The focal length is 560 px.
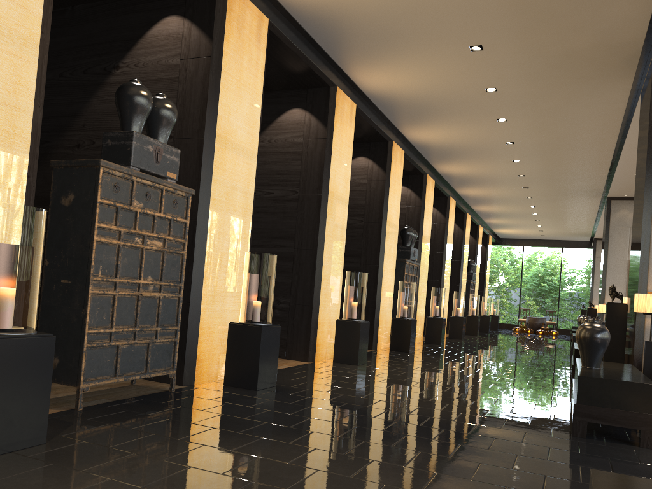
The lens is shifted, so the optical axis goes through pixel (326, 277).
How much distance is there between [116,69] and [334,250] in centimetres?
404

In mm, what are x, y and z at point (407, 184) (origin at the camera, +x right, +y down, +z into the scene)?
(2027, -2302, 13964)

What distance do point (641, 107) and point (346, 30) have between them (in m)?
4.16

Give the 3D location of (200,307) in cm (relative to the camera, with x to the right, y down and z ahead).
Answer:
(-127, 30, 573)

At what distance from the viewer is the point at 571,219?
2025cm

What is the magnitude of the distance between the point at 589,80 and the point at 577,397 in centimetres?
537

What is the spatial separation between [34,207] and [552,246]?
26.3m

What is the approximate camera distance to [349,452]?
3.72 meters

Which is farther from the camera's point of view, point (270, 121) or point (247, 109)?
point (270, 121)

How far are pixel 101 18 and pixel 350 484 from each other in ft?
19.1

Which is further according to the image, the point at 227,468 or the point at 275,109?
the point at 275,109

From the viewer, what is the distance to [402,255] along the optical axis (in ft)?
41.7

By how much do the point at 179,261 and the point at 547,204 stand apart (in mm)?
15121

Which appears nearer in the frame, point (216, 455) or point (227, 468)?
point (227, 468)

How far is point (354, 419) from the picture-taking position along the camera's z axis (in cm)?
471

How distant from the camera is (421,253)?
13846 millimetres

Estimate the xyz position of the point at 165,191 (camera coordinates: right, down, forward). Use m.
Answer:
(-1.44, -0.77, 5.05)

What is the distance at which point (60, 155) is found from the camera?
6.48 metres

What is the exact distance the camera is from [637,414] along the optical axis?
4563 millimetres

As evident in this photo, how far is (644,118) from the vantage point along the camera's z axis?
7261mm

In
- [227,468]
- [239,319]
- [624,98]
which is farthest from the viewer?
[624,98]

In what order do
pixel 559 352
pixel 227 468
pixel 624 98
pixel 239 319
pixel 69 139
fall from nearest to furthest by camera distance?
pixel 227 468 < pixel 239 319 < pixel 69 139 < pixel 624 98 < pixel 559 352

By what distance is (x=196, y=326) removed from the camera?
18.7ft
